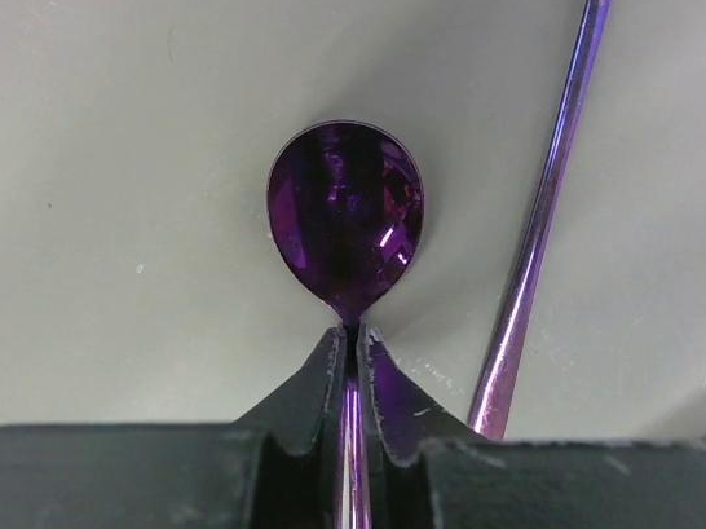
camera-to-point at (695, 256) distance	5.4 inches
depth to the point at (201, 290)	5.8 inches
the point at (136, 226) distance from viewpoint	5.6 inches
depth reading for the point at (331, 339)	5.1 inches
